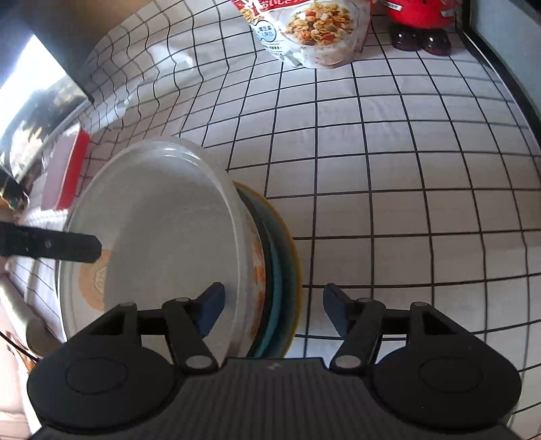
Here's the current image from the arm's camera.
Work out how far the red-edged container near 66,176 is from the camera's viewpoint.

32.1 centimetres

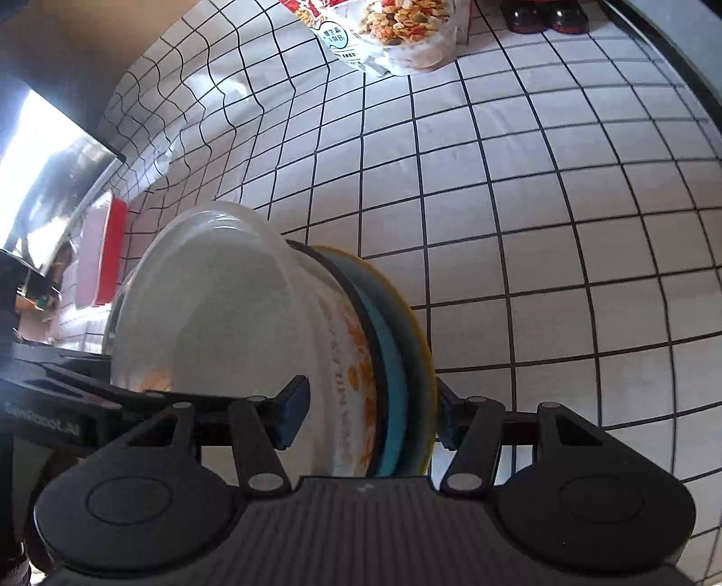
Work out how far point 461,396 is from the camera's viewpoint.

17.7 centimetres

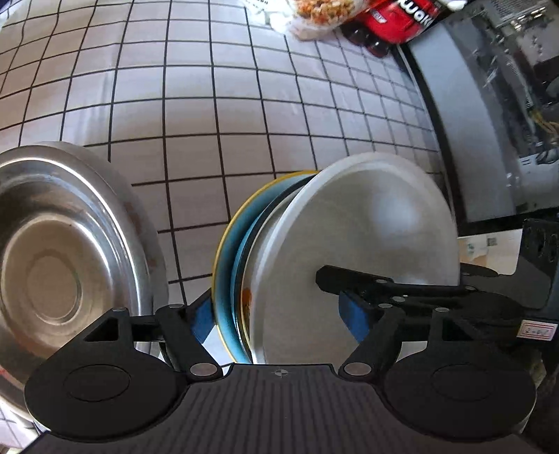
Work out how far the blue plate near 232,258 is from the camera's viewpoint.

12.7 centimetres

